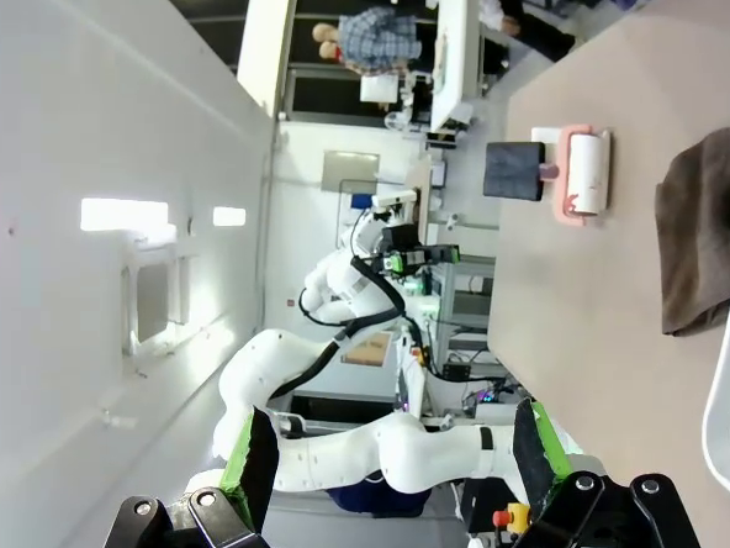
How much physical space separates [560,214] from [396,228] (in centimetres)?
30.1

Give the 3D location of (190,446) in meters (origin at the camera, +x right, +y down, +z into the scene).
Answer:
(-1.519, 1.482, 3.519)

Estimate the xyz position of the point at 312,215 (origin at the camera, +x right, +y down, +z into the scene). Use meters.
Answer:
(-0.687, -0.767, 5.859)

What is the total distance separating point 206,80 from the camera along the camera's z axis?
133.91 inches

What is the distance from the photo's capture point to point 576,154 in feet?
1.750

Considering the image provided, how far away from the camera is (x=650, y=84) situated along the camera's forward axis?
1.390 feet

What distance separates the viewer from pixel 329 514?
3.721 m

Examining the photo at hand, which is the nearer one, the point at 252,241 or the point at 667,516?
the point at 667,516

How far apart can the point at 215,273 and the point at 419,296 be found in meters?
2.449

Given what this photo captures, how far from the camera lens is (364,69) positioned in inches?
136.74

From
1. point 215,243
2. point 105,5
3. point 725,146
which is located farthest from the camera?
point 215,243

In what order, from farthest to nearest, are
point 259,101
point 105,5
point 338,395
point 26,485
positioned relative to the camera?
point 338,395, point 259,101, point 105,5, point 26,485

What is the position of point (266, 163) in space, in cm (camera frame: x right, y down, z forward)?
(-126.5, -142.1, 561.3)

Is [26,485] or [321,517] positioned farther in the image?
[321,517]

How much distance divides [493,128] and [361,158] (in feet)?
8.093

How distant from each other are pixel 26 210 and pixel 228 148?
279.7cm

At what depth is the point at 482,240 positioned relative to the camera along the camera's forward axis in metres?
3.405

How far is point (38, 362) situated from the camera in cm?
173.5

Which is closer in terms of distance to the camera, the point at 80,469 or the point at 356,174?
the point at 80,469

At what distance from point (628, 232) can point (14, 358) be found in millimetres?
2225

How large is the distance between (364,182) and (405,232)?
204.77 inches

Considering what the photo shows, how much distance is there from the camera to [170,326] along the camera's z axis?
3.225m

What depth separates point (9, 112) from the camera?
55.24 inches
